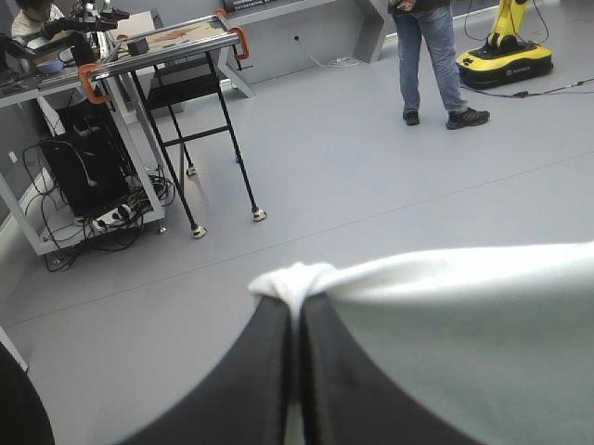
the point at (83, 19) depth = 168.0 cm
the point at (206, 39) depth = 164.5 cm
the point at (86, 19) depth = 168.6 cm
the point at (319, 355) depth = 8.4 cm
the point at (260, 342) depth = 8.8 cm
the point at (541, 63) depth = 298.5 cm
